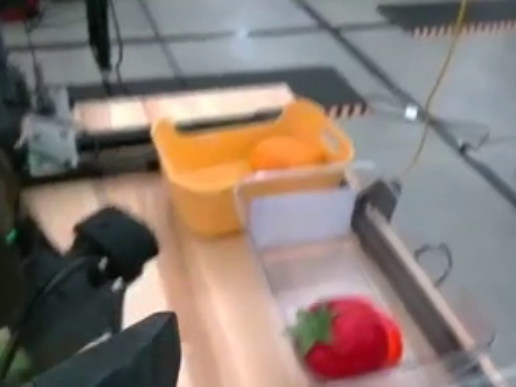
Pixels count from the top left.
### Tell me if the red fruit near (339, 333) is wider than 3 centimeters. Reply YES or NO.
YES

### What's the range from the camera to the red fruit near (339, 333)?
14.5 inches

